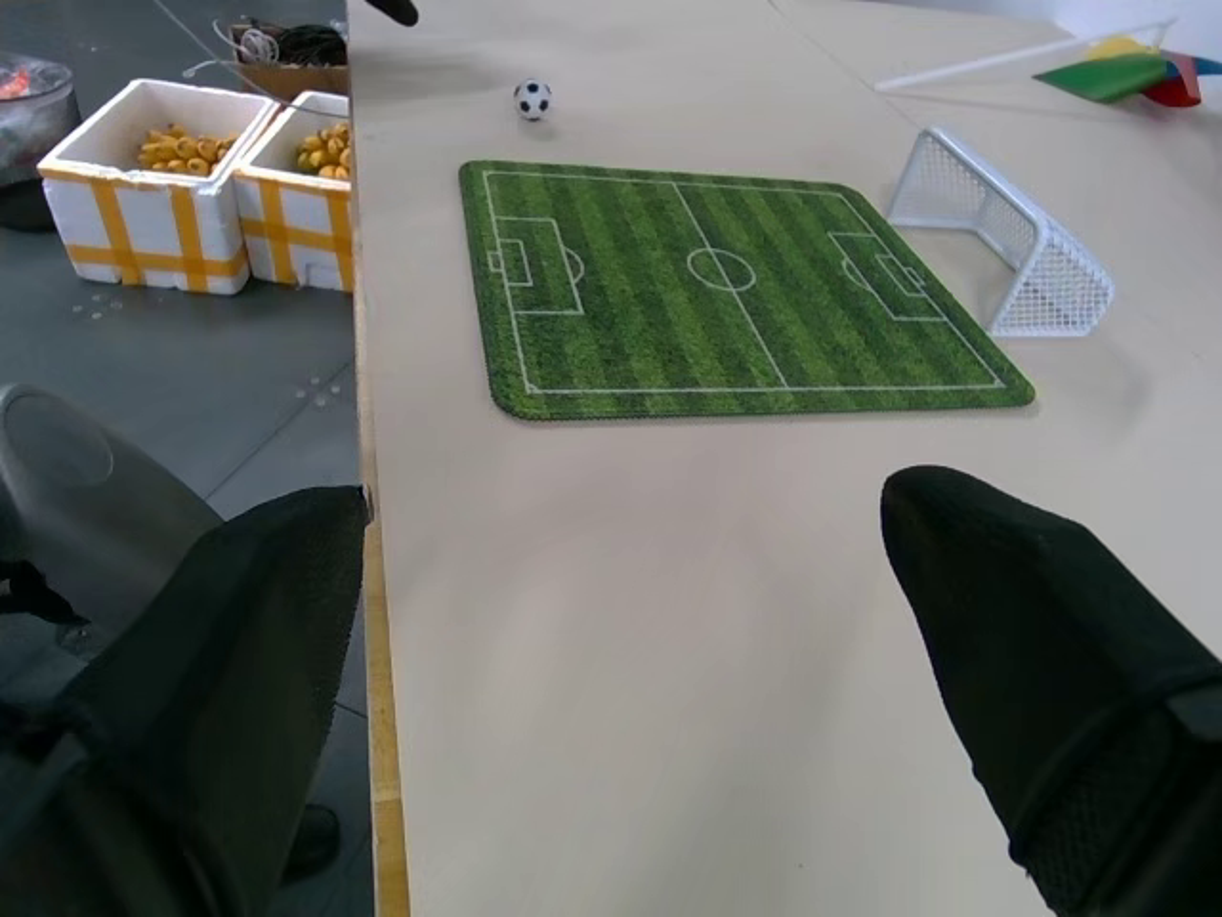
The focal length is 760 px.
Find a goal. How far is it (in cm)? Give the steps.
Pixel: (1003, 234)
Edge pixels: (901, 172), (1090, 334)
Size in pixels = sqrt((1090 - 901)^2 + (334 - 172)^2) = 249 px
True size: about 12.7 cm
Depth = focal length * true size / size in pixels = 760 * 12.7 / 249 = 38.8 cm
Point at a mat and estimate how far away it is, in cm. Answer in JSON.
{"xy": [726, 291], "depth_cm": 34.0}
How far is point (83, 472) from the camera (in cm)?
37.8
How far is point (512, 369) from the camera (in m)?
0.278
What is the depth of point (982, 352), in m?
0.337
